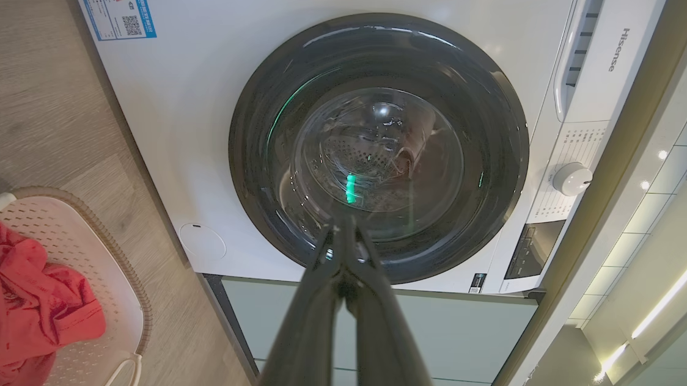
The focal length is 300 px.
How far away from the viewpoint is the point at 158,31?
0.436m

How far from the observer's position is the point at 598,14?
0.346 metres

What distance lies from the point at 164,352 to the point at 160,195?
37.7 cm

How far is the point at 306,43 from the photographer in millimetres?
387

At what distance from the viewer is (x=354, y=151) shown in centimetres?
51.5

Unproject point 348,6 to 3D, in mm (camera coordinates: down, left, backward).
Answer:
(-242, -7, -378)

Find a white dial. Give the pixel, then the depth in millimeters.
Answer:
(571, 179), 467 millimeters

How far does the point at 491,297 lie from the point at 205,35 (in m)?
0.757

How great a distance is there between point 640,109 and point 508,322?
0.536 meters

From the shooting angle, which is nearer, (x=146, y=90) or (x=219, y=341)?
(x=146, y=90)

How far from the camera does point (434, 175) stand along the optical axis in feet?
1.685

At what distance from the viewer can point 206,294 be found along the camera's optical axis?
0.859m

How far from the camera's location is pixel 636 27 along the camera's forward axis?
1.153 ft

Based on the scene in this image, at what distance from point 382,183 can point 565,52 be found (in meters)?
0.325

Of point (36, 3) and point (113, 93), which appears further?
point (113, 93)

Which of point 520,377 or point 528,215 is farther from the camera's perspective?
point 520,377

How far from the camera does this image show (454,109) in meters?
0.428

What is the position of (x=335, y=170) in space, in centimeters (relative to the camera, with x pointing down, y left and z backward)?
(-4.0, 1.4, -54.0)
